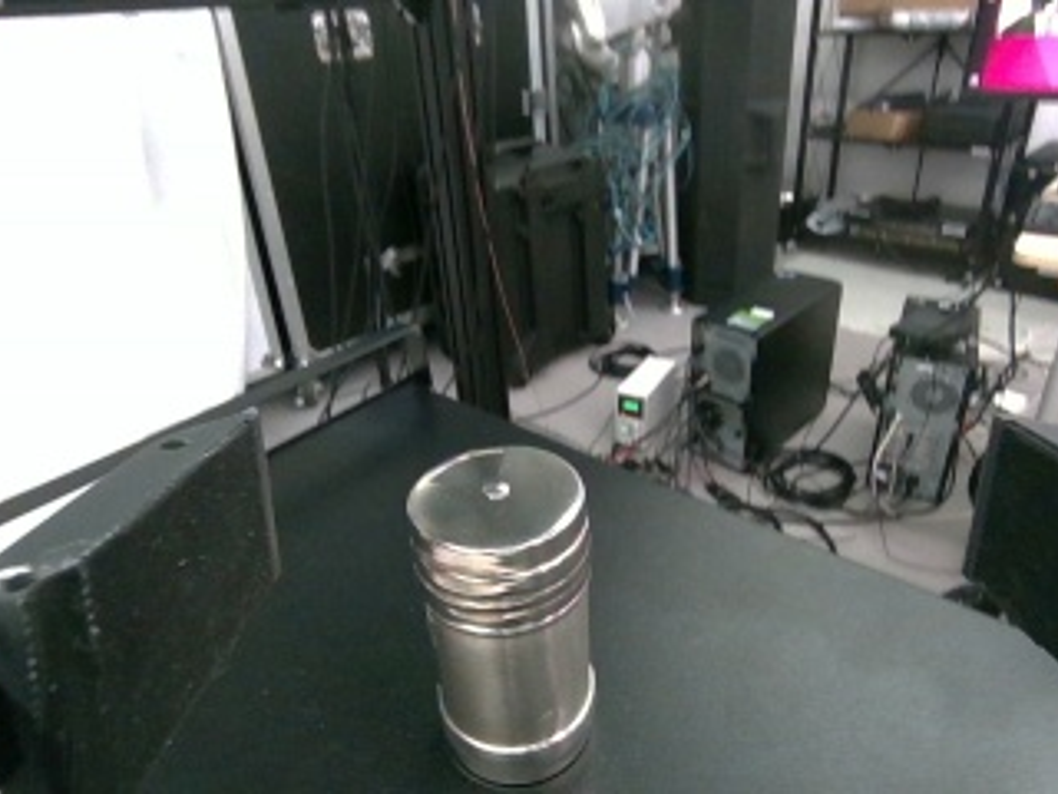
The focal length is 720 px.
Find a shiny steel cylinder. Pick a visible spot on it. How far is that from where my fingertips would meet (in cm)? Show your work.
Where the fingertips would meet: pixel (608, 436), depth ≈ 11.2 cm
Shiny steel cylinder: pixel (497, 504), depth ≈ 16.0 cm
Forward = object depth − fingertip depth = 16.0 − 11.2 = 4.8 cm
Right of the fingertips ≈ -2.1 cm
Down from the fingertips ≈ 1.8 cm
Straight-line distance = √(forward² + right² + down²) = √(4.8² + (-2.1)² + 1.8²) = 5.5 cm
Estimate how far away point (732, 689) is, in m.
0.207
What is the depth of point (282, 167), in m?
1.780
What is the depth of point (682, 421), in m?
1.711
